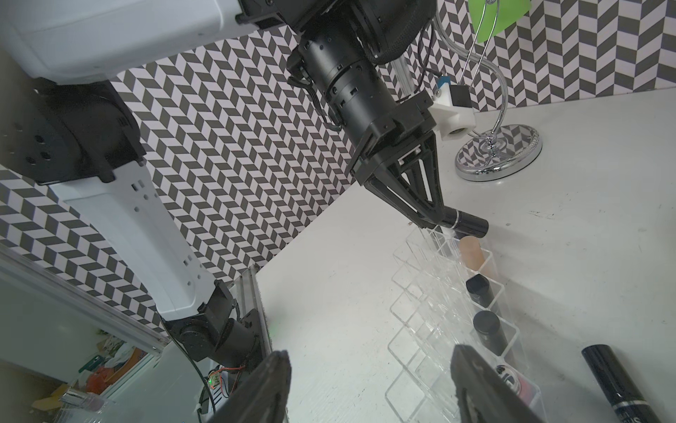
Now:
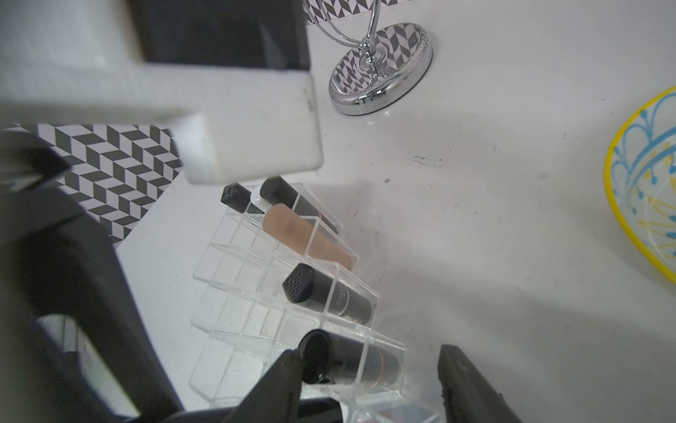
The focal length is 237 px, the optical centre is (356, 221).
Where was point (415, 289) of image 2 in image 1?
[537, 292]
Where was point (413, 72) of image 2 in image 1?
[526, 158]
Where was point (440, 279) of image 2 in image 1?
[558, 287]
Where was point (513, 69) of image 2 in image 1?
[612, 160]
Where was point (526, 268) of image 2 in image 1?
[628, 284]
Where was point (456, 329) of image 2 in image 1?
[573, 317]
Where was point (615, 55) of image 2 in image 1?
out of view
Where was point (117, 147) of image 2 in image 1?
[293, 187]
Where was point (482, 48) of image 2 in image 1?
[584, 145]
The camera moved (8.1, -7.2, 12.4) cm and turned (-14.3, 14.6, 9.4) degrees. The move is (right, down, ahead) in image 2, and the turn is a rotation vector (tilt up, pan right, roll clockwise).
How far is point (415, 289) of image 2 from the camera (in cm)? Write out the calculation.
Same point in image 1: (537, 292)
Lens distortion: small
With the camera's turn undone = (537, 292) rotated by (14.3, -14.6, -9.4) degrees = (455, 205)
Shift in y = 205 - 289 = -84 px
Pixels from centre = 205 - 221 = -16 px
Depth = (focal length * move down - pixels from centre * move ahead) / shift = (237 * (-7.2) - (-16) * 12.4) / (-84) = (-1706.4 - (-198.4)) / (-84) = -1508 / (-84) = 18.0 cm
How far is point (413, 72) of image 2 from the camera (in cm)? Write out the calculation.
Same point in image 1: (526, 158)
Lens distortion: small, but non-square pixels can throw off triangulation
Depth ≈ 27.7 cm
